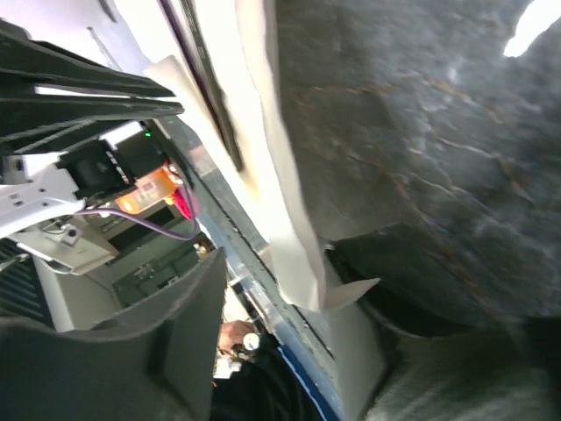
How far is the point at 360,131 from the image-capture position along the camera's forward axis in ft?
0.269

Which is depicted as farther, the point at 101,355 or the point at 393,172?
the point at 393,172

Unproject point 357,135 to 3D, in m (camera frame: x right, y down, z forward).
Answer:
(0.019, -0.019, 0.084)

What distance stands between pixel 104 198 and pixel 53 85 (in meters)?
0.392

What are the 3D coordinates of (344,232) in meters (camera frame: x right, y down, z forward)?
(0.024, 0.008, 0.126)

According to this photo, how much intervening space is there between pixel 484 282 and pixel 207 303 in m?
0.076

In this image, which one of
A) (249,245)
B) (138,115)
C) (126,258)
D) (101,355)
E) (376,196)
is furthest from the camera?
(126,258)

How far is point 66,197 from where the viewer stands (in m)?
0.449

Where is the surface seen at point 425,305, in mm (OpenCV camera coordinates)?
(44, 28, 102)

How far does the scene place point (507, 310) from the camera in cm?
7.2

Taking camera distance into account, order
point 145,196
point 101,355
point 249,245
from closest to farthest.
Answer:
point 101,355 < point 249,245 < point 145,196

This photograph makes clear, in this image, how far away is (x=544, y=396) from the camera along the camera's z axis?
31mm

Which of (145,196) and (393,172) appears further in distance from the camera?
(145,196)

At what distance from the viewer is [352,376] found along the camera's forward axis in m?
0.093

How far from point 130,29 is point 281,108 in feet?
0.710

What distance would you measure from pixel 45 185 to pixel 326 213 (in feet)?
1.457

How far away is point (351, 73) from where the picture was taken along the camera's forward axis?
2.87 inches

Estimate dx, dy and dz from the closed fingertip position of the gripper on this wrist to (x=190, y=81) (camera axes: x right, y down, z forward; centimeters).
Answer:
(-3.8, -8.0, 0.6)

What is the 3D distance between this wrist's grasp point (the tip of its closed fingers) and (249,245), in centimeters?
22.9

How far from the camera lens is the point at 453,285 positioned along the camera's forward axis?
8.4 centimetres

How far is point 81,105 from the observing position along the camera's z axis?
0.138 m

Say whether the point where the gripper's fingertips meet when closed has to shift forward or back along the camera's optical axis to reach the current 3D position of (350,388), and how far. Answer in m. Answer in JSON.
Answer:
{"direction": "back", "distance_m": 0.052}

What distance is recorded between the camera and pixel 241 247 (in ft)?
1.385

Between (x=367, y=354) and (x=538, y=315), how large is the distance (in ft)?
0.114

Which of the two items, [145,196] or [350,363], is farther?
[145,196]

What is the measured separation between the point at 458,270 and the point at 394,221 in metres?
0.020

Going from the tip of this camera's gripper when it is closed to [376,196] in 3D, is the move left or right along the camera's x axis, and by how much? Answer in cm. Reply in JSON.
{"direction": "right", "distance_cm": 2.8}
